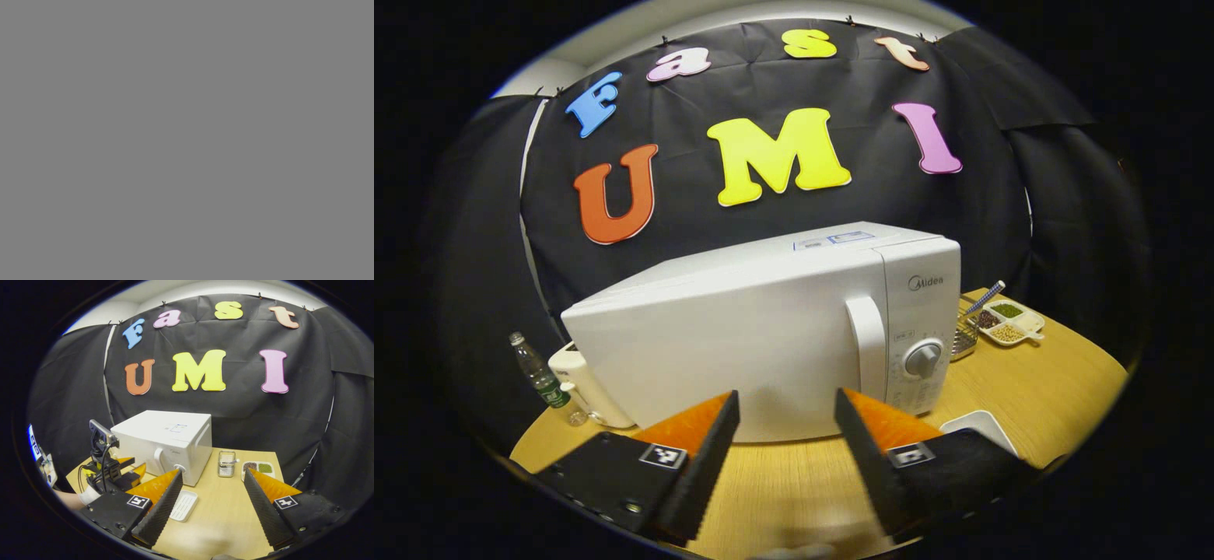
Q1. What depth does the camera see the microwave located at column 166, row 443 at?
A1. 38.1 centimetres.

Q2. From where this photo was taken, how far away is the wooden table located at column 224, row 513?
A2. 29.3 centimetres.

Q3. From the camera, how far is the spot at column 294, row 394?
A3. 49.0 centimetres.

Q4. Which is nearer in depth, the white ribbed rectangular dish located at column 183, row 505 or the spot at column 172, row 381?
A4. The white ribbed rectangular dish located at column 183, row 505.

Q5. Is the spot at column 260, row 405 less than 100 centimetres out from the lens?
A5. Yep.

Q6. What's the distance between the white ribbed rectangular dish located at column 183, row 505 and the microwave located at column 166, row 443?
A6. 26.4 centimetres.

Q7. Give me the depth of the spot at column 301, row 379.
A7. 43.9 centimetres.

